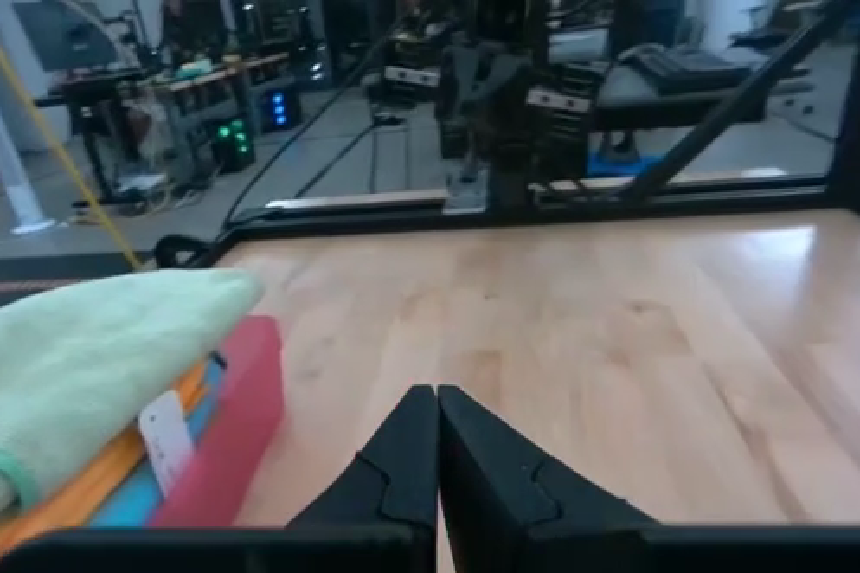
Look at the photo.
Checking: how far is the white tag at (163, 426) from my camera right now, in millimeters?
269 mm from the camera.
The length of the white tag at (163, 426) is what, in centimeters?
3.9 cm end to end.
